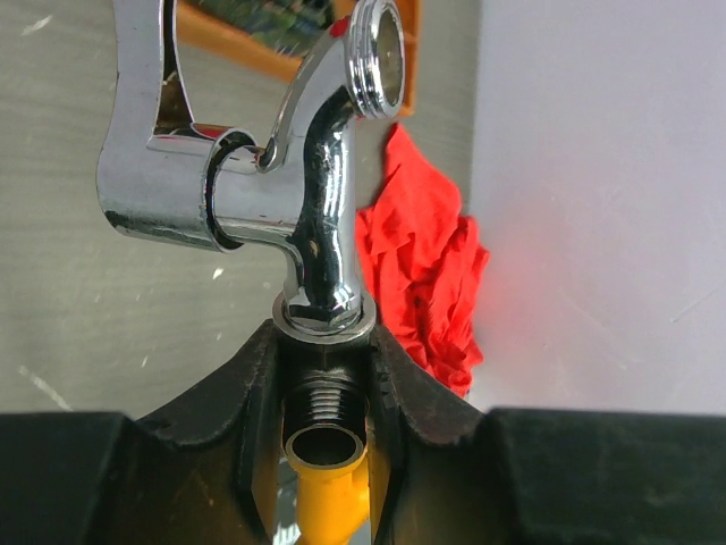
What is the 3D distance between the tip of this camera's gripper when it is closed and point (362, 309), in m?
0.026

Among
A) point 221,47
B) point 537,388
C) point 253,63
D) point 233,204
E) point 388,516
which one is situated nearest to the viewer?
point 388,516

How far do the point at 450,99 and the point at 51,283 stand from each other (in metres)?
0.633

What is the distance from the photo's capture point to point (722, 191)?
2.195ft

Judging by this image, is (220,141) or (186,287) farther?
(186,287)

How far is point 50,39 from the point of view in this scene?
1.103 feet

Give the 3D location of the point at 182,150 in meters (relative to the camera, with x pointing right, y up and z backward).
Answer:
(-0.042, 0.028, -0.111)

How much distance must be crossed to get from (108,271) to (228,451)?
1.217ft

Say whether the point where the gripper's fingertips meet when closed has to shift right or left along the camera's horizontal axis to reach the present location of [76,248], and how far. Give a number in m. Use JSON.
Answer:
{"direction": "left", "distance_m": 0.208}

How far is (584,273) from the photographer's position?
0.771 m

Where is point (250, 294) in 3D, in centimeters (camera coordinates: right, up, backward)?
(-11.7, -2.3, -50.0)

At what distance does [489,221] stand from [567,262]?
14.4 cm

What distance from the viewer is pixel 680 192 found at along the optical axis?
69.6 centimetres

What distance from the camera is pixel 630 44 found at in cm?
72.5

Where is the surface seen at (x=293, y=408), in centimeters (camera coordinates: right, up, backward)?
(-1.8, -3.4, -12.3)

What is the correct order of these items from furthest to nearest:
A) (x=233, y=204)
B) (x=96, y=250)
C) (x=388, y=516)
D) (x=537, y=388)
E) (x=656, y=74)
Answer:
(x=537, y=388)
(x=656, y=74)
(x=96, y=250)
(x=233, y=204)
(x=388, y=516)

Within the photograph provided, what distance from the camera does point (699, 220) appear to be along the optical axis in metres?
0.684

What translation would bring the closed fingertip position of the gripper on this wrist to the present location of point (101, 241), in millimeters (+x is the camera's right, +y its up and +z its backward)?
(-196, 44, -228)

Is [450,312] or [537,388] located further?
[537,388]

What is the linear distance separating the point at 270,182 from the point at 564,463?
85mm

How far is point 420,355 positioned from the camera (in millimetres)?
695

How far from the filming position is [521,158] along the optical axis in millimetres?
821

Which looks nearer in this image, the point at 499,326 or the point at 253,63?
the point at 253,63

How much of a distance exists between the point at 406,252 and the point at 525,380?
1.093 feet

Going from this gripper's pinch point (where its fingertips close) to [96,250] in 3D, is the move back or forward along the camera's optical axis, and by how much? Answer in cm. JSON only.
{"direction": "forward", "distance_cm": 22.6}

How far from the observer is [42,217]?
342mm

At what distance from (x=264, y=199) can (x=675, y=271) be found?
74.8cm
